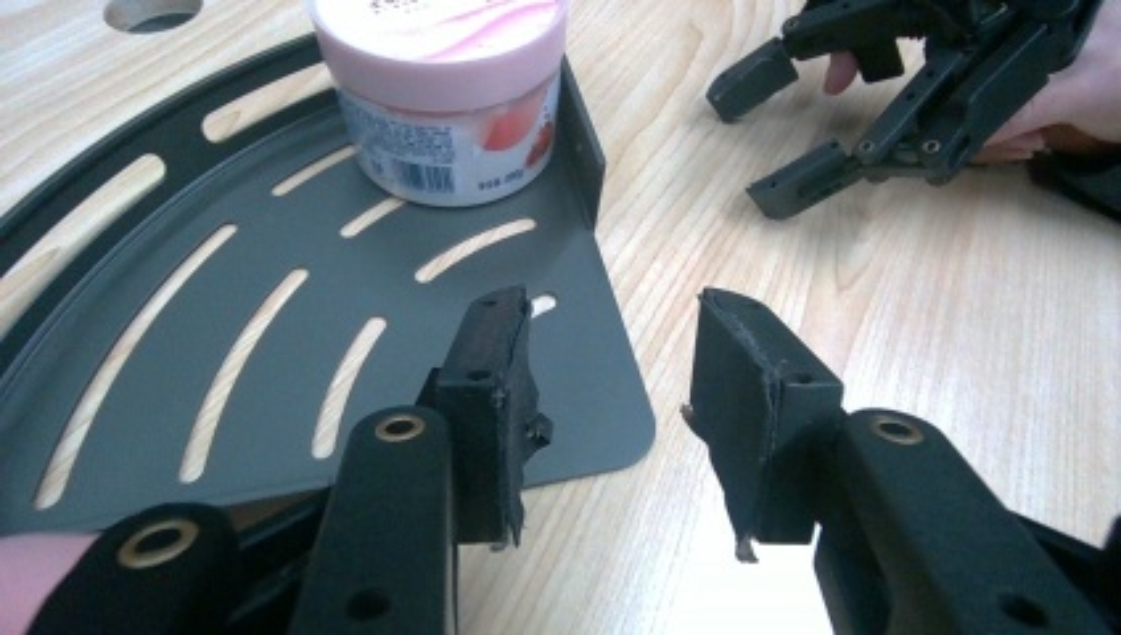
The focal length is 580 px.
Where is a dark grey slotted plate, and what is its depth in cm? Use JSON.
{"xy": [212, 194], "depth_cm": 24.2}
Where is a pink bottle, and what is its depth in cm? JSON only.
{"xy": [445, 64], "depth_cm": 18.9}
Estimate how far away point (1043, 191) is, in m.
0.279
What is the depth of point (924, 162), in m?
0.209
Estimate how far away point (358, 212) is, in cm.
24.3
